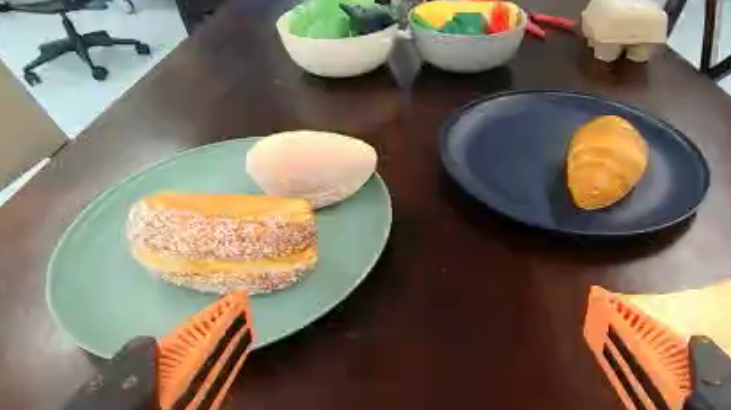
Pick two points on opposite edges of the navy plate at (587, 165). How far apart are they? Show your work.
True span ≈ 25.0 cm
Edge pixels: (440, 136), (706, 189)
Span in the image = √((706 - 440)² + (189 - 136)²) = 271 px
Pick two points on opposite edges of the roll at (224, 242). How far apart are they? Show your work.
True span ≈ 12.7 cm
Edge pixels: (128, 239), (315, 246)
Span in the image = √((315 - 128)² + (246 - 239)²) = 187 px
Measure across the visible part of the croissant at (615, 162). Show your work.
True span ≈ 6.9 cm
Edge pixels: (566, 162), (646, 162)
Span in the image = 646 - 566 = 80 px
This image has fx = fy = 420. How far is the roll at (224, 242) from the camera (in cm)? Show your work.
Depth = focal length · true span / span in the image = 420 · 12.7 / 187 = 28.5 cm
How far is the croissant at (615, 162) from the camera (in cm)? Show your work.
Depth = focal length · true span / span in the image = 420 · 6.9 / 80 = 36.2 cm
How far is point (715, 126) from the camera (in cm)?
48.1
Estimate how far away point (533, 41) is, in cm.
68.8
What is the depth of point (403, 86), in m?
0.57
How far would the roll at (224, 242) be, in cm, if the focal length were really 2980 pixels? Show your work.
Depth = focal length · true span / span in the image = 2980 · 12.7 / 187 = 202.4 cm
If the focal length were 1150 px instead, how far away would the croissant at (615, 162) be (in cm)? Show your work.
Depth = focal length · true span / span in the image = 1150 · 6.9 / 80 = 99.2 cm
